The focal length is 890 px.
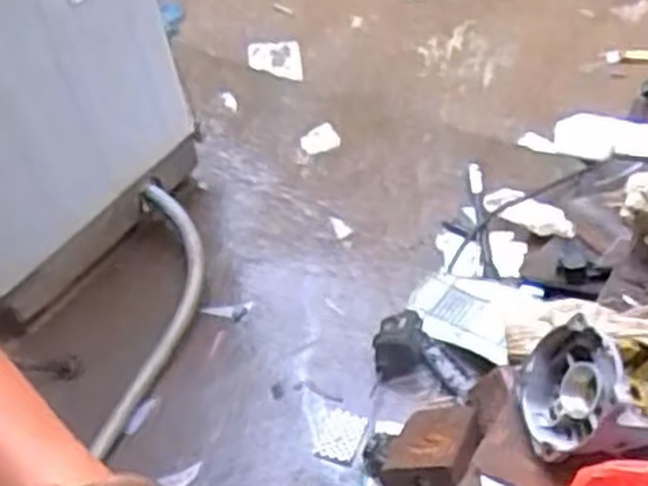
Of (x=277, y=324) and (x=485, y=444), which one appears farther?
(x=277, y=324)

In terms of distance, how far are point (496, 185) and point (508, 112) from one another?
0.439 m

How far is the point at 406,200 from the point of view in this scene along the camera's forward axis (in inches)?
75.63

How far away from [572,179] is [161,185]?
2.886ft

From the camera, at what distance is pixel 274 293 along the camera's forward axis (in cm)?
181.4

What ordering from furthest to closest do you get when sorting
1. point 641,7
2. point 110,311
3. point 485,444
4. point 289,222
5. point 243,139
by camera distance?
point 641,7 > point 243,139 > point 289,222 > point 110,311 > point 485,444

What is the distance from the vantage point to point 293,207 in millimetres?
1955

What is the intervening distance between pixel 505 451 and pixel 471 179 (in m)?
1.398

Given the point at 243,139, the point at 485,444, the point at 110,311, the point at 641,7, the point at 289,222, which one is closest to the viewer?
the point at 485,444

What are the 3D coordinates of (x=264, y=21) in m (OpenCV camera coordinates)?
(-0.161, -0.626, 2.653)

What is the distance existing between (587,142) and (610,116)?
0.394 feet

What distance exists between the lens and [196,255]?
1.932 meters

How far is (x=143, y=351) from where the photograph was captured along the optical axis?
1.699 meters

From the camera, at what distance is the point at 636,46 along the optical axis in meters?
2.529

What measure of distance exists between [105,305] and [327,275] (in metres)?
0.432

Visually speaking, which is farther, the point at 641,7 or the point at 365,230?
the point at 641,7

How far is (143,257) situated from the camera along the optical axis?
1.866 m

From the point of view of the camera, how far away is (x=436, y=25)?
102.39 inches

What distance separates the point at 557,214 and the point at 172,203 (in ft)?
2.671

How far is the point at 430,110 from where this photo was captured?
2.399 meters

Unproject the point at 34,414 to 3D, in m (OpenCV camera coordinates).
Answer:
(-0.132, 0.080, 0.420)

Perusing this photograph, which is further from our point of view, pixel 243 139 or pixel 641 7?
pixel 641 7

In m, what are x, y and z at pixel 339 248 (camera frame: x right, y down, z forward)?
(0.035, 0.013, 1.869)
